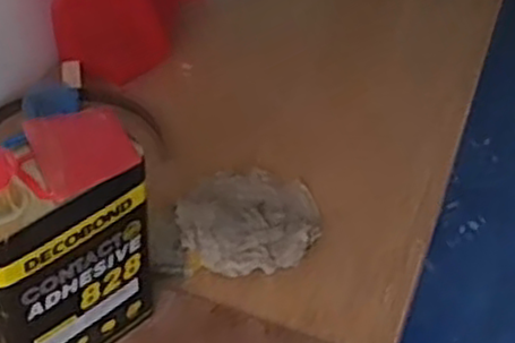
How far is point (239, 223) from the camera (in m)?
0.992
